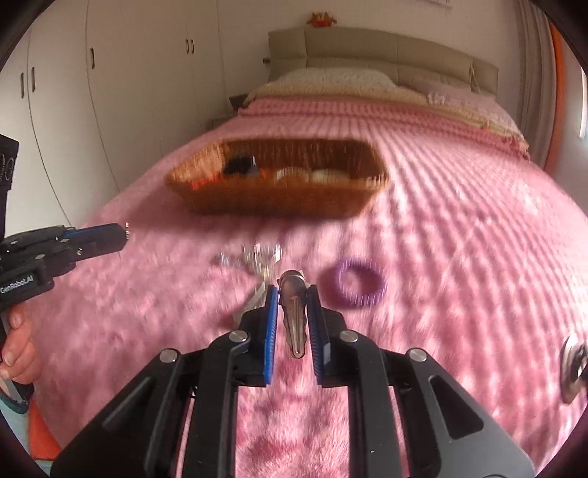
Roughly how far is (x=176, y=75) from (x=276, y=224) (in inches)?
62.95

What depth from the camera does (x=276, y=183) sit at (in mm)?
232

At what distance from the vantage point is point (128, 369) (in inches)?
5.29

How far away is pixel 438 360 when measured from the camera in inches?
5.29

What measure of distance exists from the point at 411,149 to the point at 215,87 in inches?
71.52

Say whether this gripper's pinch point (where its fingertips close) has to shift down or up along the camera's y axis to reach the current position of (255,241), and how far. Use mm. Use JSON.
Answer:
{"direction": "up", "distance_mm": 34}

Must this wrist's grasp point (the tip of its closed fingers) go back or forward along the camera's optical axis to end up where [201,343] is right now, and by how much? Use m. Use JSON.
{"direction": "forward", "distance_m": 0.033}

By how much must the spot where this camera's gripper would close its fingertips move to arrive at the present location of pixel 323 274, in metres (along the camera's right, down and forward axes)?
(0.028, -0.003, 0.085)

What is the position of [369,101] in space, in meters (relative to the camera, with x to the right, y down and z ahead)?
(0.385, -0.696, 0.953)

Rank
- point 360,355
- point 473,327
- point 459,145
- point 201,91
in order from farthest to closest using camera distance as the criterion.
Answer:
point 201,91
point 459,145
point 473,327
point 360,355

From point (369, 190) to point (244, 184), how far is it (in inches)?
5.26

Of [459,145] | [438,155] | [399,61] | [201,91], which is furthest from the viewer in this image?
[201,91]

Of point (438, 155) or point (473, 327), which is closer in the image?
point (473, 327)

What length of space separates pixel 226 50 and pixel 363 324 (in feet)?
7.423

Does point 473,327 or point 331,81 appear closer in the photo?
point 473,327

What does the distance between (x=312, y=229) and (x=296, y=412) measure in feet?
0.639

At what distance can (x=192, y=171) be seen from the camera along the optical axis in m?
0.321

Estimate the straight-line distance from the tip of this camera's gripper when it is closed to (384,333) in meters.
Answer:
0.089

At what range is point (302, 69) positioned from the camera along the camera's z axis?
3.647 ft

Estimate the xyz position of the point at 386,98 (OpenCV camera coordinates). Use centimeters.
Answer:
(47.3, -71.6, 92.4)

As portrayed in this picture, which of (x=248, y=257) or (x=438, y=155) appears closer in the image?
(x=248, y=257)

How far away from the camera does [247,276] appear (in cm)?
21.8

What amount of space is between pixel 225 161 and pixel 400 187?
0.319m

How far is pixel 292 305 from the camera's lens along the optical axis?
0.116 m

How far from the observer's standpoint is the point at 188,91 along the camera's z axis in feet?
4.215

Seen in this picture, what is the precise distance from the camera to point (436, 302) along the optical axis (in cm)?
17.7

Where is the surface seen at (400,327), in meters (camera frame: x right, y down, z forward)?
(0.090, 0.074, 0.164)
